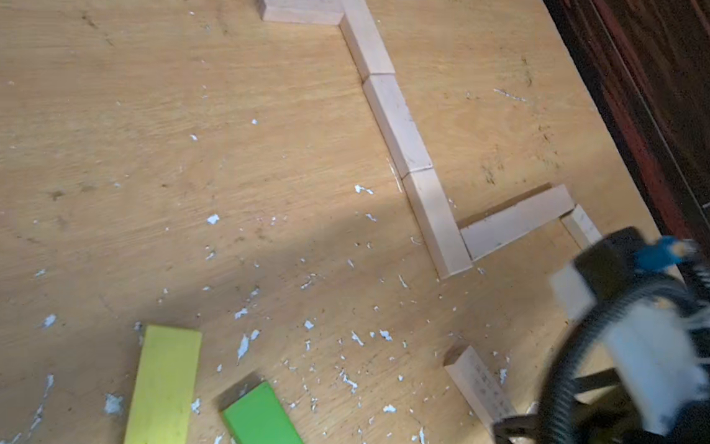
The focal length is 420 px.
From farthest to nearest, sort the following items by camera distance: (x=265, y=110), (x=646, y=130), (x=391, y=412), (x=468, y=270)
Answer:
(x=646, y=130) → (x=468, y=270) → (x=265, y=110) → (x=391, y=412)

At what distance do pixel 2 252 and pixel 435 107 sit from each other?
361 mm

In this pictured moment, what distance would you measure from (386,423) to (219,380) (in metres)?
0.118

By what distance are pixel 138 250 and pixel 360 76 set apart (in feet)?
0.790

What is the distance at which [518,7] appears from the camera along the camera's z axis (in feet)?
1.952

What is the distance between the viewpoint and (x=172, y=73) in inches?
12.19

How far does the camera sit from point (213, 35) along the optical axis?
1.110 ft

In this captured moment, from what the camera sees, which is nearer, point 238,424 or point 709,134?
point 238,424

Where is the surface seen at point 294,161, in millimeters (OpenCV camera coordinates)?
(-45, -42, 329)

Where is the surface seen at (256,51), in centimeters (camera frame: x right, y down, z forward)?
(-7.8, -12.5, 35.2)

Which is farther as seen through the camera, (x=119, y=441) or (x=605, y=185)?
(x=605, y=185)

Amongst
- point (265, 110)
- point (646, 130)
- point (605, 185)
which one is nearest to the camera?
point (265, 110)

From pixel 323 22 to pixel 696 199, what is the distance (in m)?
0.547

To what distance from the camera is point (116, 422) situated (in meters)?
0.215

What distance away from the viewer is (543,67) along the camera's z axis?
57.1cm

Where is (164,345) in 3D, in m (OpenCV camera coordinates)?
(-0.104, 0.065, 0.228)

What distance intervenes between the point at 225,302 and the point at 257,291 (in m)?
0.022

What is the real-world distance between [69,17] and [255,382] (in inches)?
9.88

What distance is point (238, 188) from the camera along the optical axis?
0.981ft

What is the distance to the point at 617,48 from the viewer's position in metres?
0.619

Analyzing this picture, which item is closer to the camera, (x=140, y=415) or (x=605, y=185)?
(x=140, y=415)

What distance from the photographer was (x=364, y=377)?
28.8 cm

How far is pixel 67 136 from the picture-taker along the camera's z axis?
26.0cm
